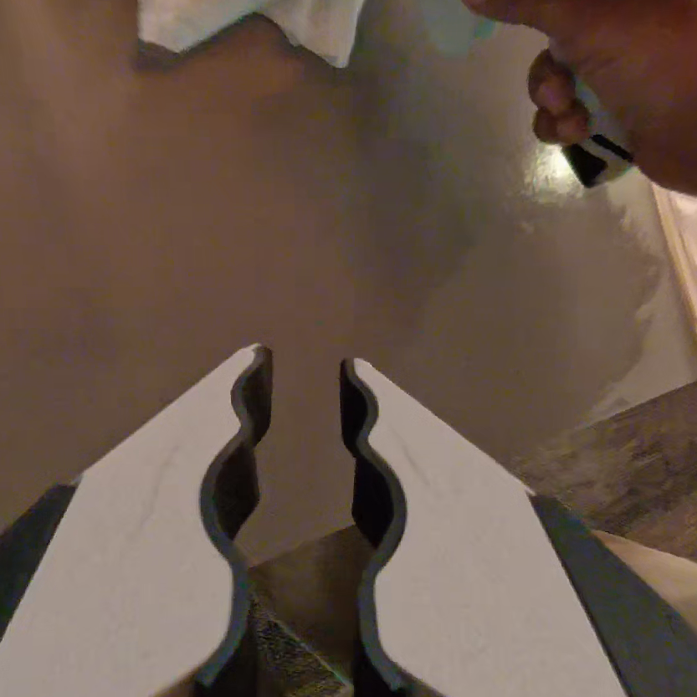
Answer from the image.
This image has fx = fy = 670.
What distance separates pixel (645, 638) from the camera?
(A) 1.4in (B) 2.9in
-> (B)
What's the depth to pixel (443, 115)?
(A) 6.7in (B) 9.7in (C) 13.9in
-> (C)
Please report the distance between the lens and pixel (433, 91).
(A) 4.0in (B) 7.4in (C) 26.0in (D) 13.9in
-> (D)
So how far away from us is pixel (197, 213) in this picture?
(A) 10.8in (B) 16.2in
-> (A)
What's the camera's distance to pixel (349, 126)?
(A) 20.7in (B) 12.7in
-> (B)
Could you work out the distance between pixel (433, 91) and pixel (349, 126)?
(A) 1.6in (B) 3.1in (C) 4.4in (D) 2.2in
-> (D)
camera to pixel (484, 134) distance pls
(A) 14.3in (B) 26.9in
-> (A)
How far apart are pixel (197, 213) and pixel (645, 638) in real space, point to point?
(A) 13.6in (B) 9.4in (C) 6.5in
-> (B)
